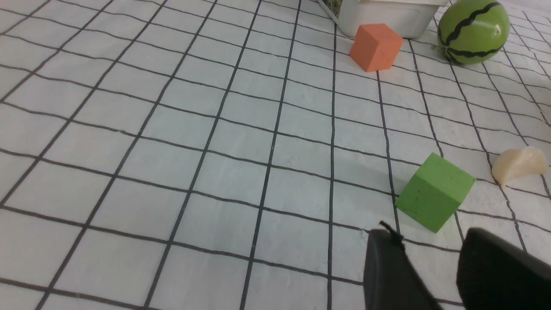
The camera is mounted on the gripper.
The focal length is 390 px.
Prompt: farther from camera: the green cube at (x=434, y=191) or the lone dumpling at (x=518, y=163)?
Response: lone dumpling

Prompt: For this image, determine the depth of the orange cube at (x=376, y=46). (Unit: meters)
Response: 0.390

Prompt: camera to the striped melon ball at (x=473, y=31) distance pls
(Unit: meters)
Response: 0.421

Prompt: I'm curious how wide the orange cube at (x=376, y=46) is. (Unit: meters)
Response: 0.049

